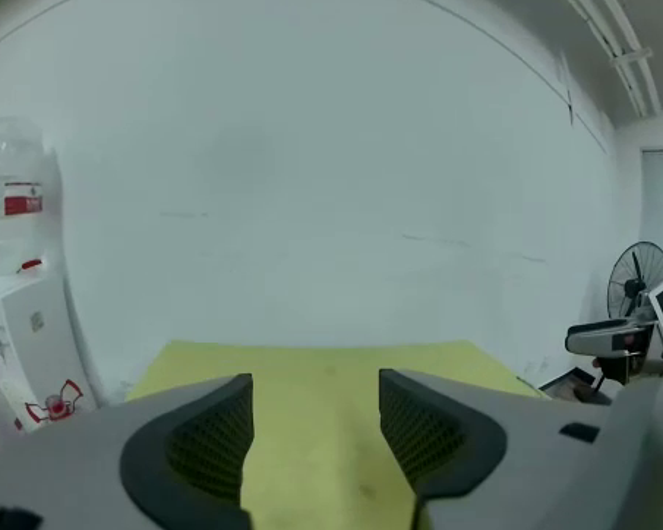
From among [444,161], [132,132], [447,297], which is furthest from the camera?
[447,297]

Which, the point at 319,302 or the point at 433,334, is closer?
the point at 319,302

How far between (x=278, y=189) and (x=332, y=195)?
6.46 inches

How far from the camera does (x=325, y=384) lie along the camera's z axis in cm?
41.3

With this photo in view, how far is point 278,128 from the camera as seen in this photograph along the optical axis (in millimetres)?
581

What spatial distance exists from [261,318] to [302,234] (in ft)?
0.98

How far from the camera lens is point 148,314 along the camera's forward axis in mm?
582

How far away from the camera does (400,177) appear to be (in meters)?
0.70

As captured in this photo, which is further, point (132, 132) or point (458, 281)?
point (458, 281)

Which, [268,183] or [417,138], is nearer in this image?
[268,183]

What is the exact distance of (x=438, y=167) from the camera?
725mm

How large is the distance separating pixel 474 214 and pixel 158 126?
3.777 ft

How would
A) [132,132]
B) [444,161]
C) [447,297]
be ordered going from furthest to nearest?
[447,297], [444,161], [132,132]

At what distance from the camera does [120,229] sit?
0.52 meters

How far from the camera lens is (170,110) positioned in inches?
19.17

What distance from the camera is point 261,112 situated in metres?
0.56

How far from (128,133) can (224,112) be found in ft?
1.06

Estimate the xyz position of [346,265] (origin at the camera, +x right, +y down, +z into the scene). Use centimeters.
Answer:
(4.7, 0.2, 70.9)

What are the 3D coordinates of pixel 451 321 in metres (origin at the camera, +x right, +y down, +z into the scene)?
(0.511, 0.236, 0.870)

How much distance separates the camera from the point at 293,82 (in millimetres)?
560

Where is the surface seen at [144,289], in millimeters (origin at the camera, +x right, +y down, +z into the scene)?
(-597, 76, 566)

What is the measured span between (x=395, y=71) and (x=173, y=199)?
85.1 centimetres

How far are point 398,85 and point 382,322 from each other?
84.3 cm
